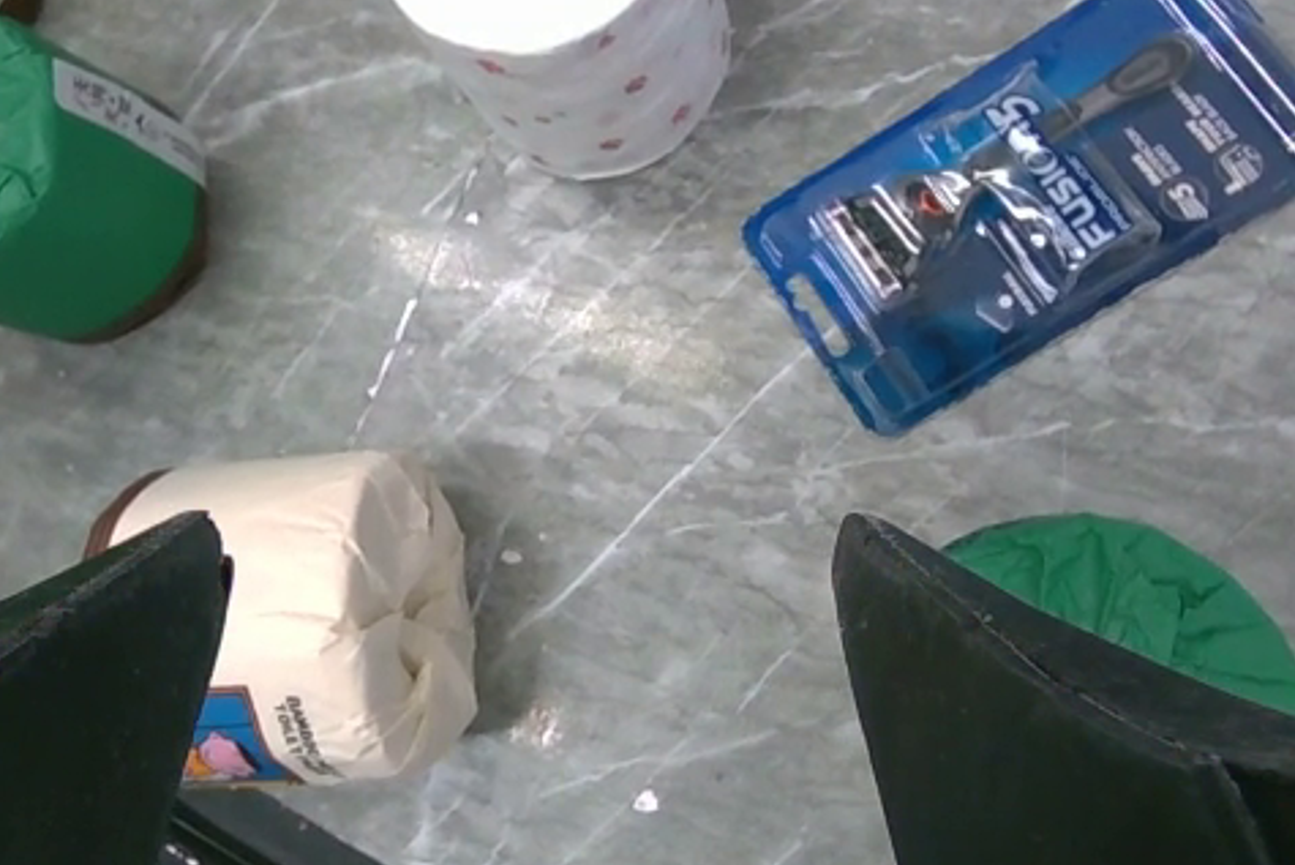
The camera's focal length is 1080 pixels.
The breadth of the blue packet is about 100 mm.
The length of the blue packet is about 196 mm.
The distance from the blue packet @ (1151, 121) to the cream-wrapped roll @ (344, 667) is 344 mm.
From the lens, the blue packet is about 391 mm away.
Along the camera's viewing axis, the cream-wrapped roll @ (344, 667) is 330 mm out.
